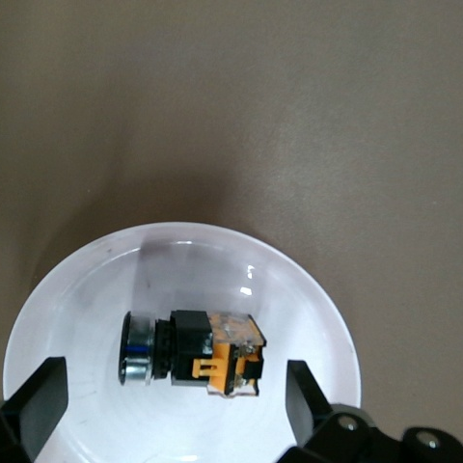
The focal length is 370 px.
**Question:** which direction should the robot hand go, and how much, to face the plate @ column 158, row 269 straight on
Round it.
**Answer:** left by 0.01 m; up by 0.04 m

**Question:** How far to go forward till I'm level with the plate @ column 158, row 269? Round it.
**Answer:** ~0.04 m

